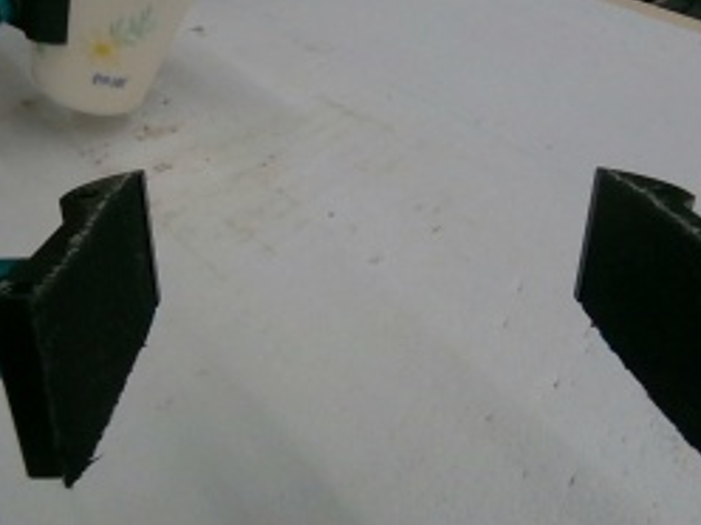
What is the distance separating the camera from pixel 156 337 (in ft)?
0.69

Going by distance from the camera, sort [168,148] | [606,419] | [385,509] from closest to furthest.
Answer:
[385,509] → [606,419] → [168,148]

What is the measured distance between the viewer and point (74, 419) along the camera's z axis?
0.256 ft

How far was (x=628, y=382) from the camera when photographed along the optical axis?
0.688 feet

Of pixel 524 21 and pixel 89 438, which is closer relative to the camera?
pixel 89 438

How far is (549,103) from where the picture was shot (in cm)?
33.3

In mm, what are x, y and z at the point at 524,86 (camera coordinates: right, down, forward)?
(97, -99, 345)

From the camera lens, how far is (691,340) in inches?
3.47

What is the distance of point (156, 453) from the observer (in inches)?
7.16

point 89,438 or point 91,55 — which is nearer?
point 89,438

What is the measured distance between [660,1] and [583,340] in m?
1.67

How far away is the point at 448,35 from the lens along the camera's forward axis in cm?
38.8

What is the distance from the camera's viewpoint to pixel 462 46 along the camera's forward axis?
376 millimetres

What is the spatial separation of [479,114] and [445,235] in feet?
0.33

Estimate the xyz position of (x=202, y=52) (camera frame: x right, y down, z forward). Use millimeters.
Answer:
(-89, -126, 358)

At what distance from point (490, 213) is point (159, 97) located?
0.602ft

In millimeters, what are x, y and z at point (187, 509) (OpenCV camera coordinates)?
(-46, 69, 171)

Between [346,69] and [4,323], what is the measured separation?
0.31m

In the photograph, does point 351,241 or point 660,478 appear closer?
point 660,478

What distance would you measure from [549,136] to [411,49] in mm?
110

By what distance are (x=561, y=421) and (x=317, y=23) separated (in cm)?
29.5

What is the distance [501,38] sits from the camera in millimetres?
389

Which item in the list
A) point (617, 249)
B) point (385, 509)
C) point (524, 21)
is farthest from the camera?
point (524, 21)
